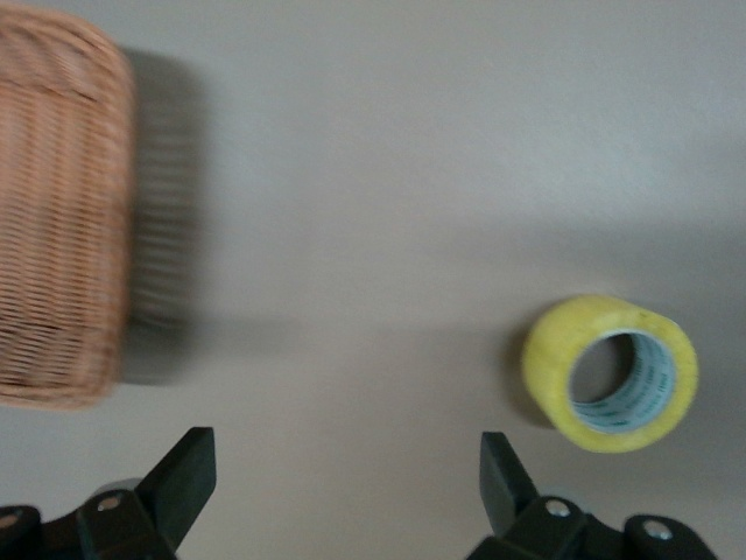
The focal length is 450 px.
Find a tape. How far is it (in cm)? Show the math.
Location: (651, 401)
Endpoints: (579, 445), (635, 306)
Apparent size = √((635 − 579)² + (445 − 306)²) = 150 px
Real size ≈ 10.8 cm
Distance from the camera = focal length × real size / apparent size = 450 × 10.8 / 150 = 32.4 cm
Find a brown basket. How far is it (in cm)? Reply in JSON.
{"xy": [65, 78], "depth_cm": 29.5}
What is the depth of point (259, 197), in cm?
33.3
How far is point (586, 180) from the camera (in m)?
0.336
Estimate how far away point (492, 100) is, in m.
0.324
